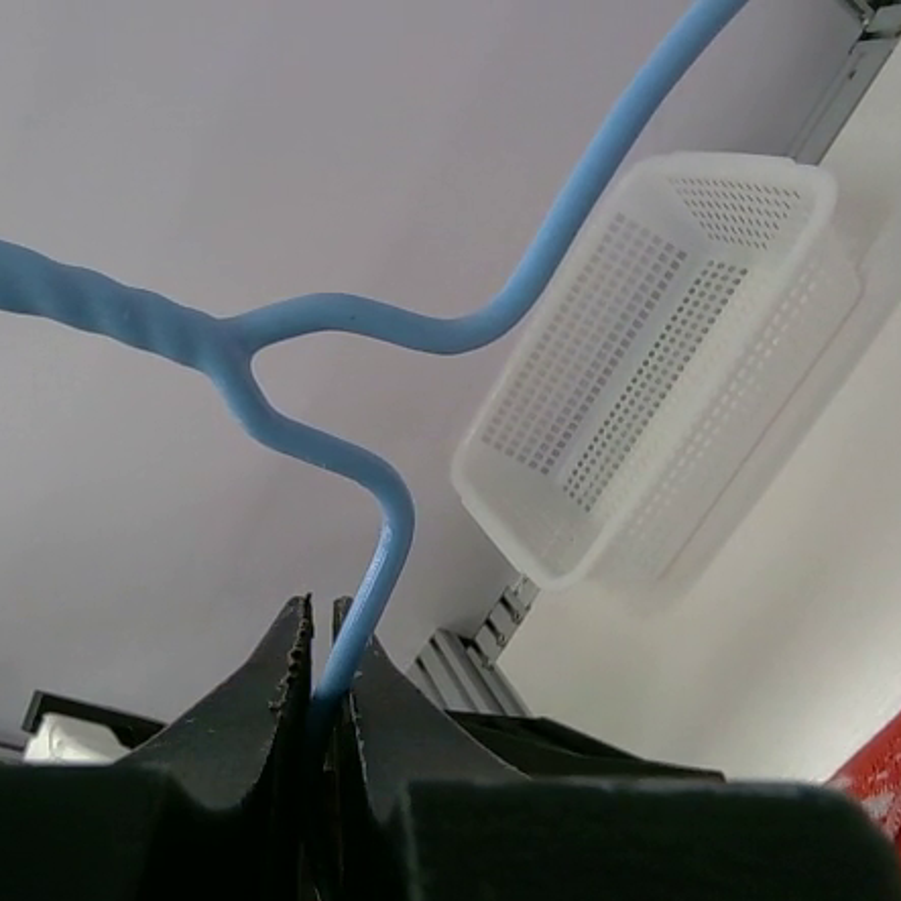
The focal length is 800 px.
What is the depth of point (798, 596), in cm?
54.1
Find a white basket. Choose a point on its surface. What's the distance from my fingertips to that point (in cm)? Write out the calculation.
Where the fingertips would meet: at (321, 603), depth ≈ 14.9 cm
White basket: at (704, 285), depth ≈ 72.5 cm
Ahead = object depth - fingertip depth = 72.5 - 14.9 = 57.6 cm
Right of the fingertips ≈ 33.7 cm
Down from the fingertips ≈ -21.2 cm
Straight-line distance = √(ahead² + right² + down²) = √(57.6² + 33.7² + (-21.2)²) = 70.0 cm
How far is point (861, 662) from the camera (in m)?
0.491
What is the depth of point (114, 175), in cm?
63.1
